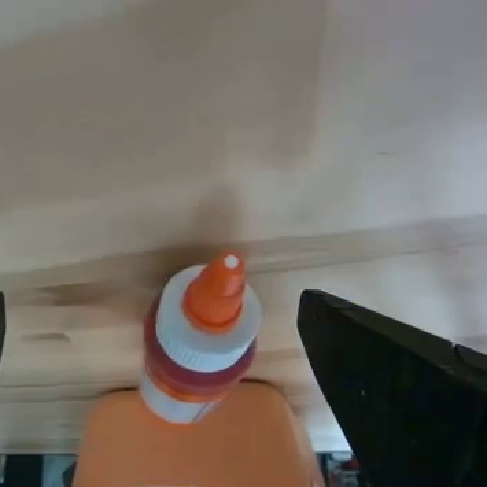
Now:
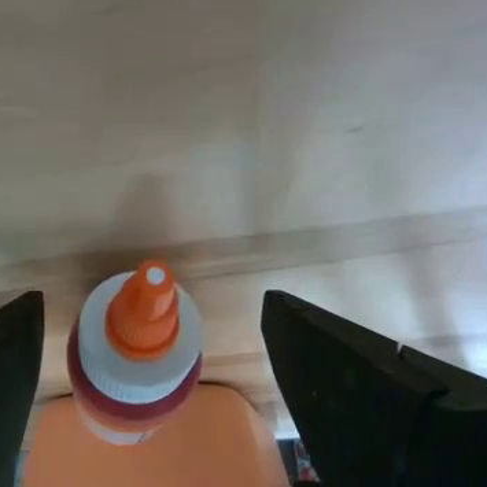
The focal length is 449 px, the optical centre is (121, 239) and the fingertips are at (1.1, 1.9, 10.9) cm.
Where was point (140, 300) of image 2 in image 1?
[216, 280]
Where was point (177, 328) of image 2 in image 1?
[241, 308]
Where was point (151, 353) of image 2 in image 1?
[220, 327]
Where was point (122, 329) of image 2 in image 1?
[197, 305]
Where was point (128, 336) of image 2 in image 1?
[202, 311]
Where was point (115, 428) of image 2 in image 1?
[185, 395]
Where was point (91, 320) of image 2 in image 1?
[168, 302]
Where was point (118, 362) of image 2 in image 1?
[193, 334]
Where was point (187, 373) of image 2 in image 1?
[246, 348]
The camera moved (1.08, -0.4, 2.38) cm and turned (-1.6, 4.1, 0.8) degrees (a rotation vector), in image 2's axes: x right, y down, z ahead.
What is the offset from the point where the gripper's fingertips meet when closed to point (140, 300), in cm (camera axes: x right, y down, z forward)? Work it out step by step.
In image 1: (216, 280)
Lens distortion: small
Corrected for the turn = (216, 280) rotated by (1.6, -4.1, -0.8) degrees = (183, 266)
Disparity in x = 183 - 140 = 43 px
Pixels from centre = 183 - 121 = 62 px
Depth = (focal length × move right - pixels from centre × move ahead) / disparity = (449 × 1.08 - 62 × 2.38) / 43 = (484.92 - 147.56) / 43 = 337.36 / 43 = 7.8 cm
Right of the camera = (x - centre x) × depth / focal length = (140 - 121) × 7.8 / 449 = 0.3 cm
Down from the camera = (y - centre y) × depth / focal length = (300 - 239) × 7.8 / 449 = 1.1 cm
From the fingertips = (right, down, depth) - fingertips = (0.3, 1.1, 7.8) - (1.1, 1.9, 10.9) = (-0.8, -0.8, -3.1) cm
Would closing now pinch that exact spot? no
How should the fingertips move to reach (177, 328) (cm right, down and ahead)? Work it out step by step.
In image 1: (241, 308)
Lens distortion: small
Corrected for the turn = (241, 308) rotated by (1.6, -4.1, -0.8) degrees = (208, 293)
Disparity in y = 293 - 328 = -35 px
Pixels from centre = 293 - 239 = 54 px
Depth = (focal length × move down - pixels from centre × move ahead) / disparity = (449 × (-0.4) - 54 × 2.38) / (-35) = (-179.6 - 128.52) / (-35) = -308.12 / (-35) = 8.8 cm
Right of the camera = (x - centre x) × depth / focal length = (177 - 121) × 8.8 / 449 = 1.1 cm
Down from the camera = (y - centre y) × depth / focal length = (328 - 239) × 8.8 / 449 = 1.7 cm
From the fingertips = (right, down, depth) - fingertips = (1.1, 1.7, 8.8) - (1.1, 1.9, 10.9) = (0.0, -0.2, -2.1) cm
Would closing now pinch that exact spot? yes
